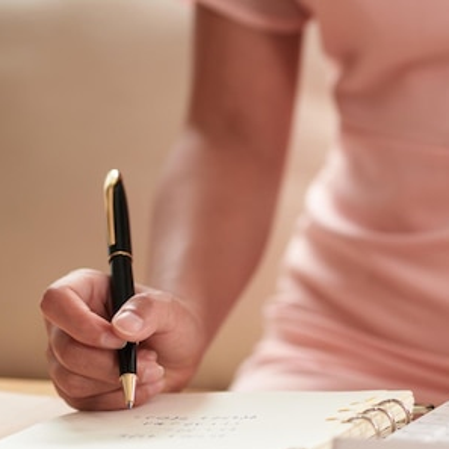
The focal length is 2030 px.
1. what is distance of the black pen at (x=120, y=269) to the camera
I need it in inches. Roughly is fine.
46 inches
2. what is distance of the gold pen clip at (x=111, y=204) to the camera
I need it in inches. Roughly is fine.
47 inches
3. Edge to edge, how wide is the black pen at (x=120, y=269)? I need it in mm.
12 millimeters
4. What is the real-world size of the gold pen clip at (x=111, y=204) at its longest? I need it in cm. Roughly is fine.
5 centimeters
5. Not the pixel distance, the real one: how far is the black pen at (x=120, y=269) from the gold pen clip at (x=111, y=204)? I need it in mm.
52 millimeters
